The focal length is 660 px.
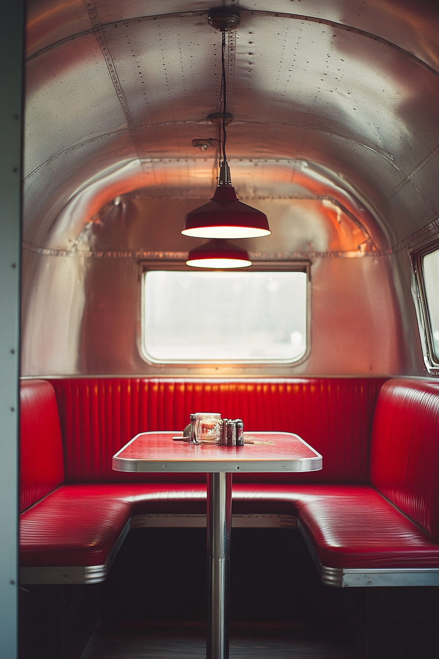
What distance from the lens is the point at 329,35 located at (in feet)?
10.1

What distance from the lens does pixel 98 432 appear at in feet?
15.6

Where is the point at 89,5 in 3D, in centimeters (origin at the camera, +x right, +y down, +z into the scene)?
(-54, -135, 276)

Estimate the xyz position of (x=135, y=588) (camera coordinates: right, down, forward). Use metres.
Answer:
(-0.53, 1.64, 4.19)

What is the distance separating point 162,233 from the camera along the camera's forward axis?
204 inches

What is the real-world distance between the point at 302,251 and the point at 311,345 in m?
0.73

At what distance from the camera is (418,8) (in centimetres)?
262

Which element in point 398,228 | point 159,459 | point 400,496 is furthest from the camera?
point 398,228

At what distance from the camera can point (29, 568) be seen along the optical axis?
3143 mm

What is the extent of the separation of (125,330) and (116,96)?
1947 millimetres

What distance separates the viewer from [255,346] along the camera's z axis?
5.19m

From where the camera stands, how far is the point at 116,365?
5117mm

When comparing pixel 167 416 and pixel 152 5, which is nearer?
pixel 152 5

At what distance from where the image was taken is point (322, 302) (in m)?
5.15

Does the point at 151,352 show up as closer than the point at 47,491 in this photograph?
No

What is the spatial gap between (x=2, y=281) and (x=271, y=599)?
9.70ft

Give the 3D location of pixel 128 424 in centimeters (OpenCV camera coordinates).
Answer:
(-66, 69, 479)

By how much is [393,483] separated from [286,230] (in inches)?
83.6

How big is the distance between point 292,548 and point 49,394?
1.93 meters

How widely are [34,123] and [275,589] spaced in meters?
3.13

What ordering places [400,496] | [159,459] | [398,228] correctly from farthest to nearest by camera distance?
[398,228]
[400,496]
[159,459]

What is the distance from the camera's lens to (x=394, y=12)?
8.93 ft

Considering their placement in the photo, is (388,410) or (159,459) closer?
(159,459)
